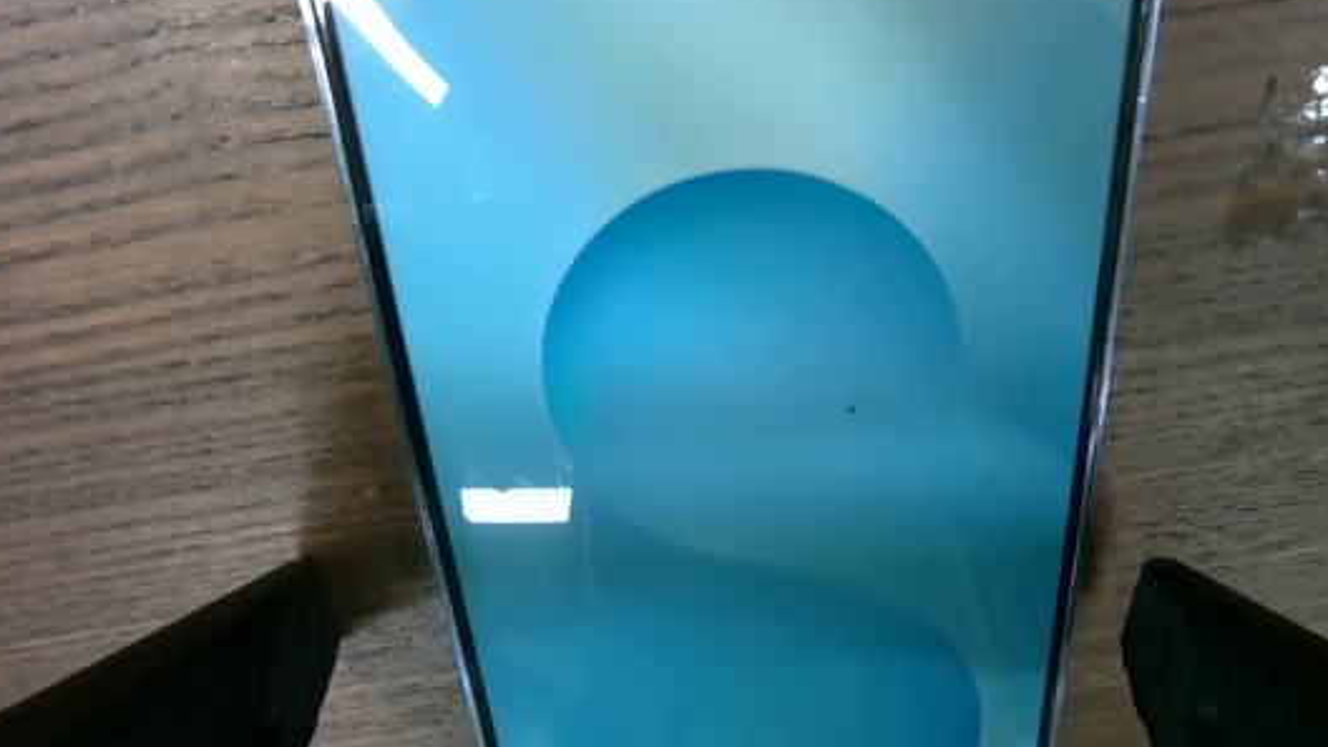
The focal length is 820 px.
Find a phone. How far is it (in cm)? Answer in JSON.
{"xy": [738, 96], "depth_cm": 7.5}
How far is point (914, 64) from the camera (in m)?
0.07
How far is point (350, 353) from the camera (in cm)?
8.7
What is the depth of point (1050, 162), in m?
0.08
